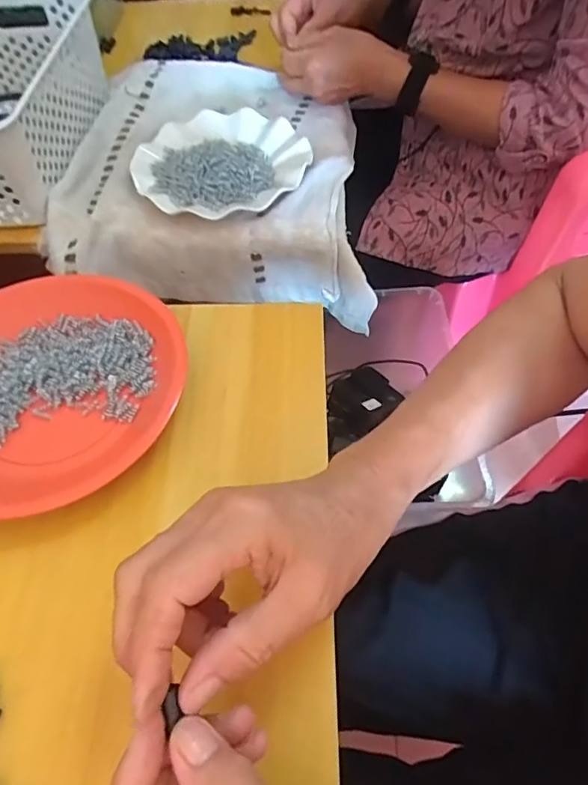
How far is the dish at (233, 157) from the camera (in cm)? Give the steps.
Edges: (129, 170), (313, 159)
True size ≈ 20.0 cm
Size in the image = √((313 - 129)² + (170 - 159)²) = 184 px
Focal length ≈ 510 px
Distance from the camera = focal length × true size / size in the image = 510 × 20.0 / 184 = 55.4 cm
